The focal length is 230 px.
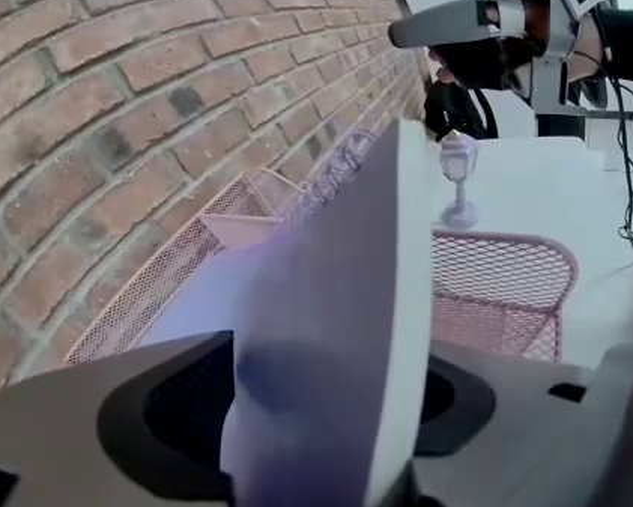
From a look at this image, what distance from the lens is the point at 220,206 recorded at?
0.905 feet

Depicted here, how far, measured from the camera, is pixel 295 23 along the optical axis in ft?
1.033

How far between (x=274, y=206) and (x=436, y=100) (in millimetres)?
871

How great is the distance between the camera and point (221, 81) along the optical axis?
0.242 meters

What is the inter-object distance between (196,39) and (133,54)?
9.1cm

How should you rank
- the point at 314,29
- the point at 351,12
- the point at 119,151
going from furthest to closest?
the point at 351,12 > the point at 314,29 > the point at 119,151

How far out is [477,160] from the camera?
0.516m

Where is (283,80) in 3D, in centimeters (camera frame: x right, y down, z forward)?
(-5.6, -30.0, 32.4)

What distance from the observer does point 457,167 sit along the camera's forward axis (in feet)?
1.082

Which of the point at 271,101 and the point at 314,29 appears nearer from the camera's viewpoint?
the point at 271,101

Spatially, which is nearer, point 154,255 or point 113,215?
point 113,215

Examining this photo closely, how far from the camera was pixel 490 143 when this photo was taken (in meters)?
0.542

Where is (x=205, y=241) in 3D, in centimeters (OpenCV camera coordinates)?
(-14.2, -1.3, 27.2)

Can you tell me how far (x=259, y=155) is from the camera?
317mm

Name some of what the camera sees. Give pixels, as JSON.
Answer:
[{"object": "organizer", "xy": [504, 286]}, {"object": "notebook", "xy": [333, 330]}, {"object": "stemmed glass holder", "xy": [456, 172]}]

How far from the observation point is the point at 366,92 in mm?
558

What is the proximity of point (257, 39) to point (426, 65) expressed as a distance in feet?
4.399

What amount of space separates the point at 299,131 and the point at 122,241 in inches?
13.03
